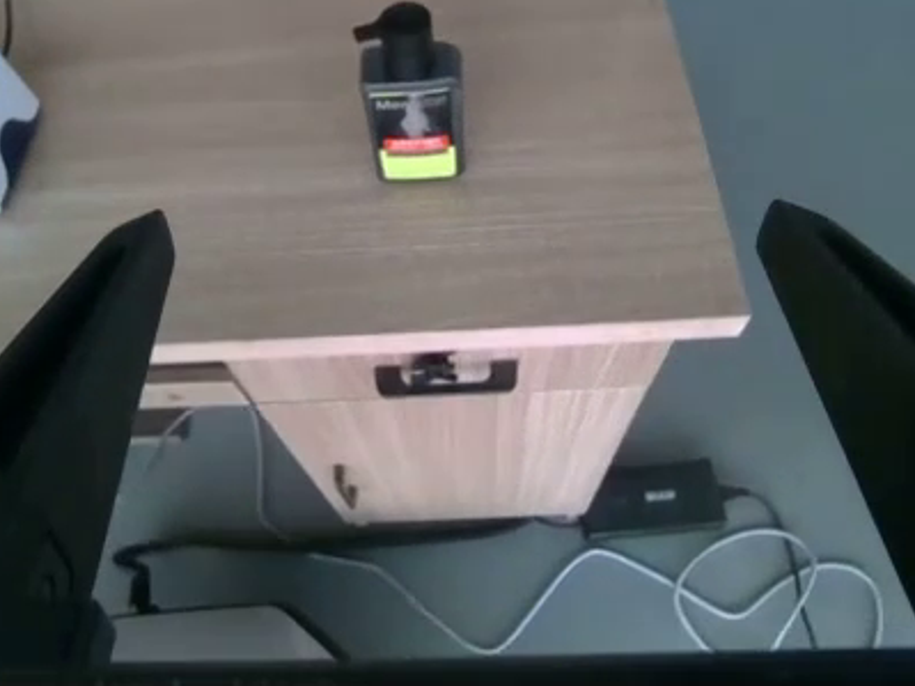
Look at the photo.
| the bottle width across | 60 millimetres |
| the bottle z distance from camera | 438 millimetres |
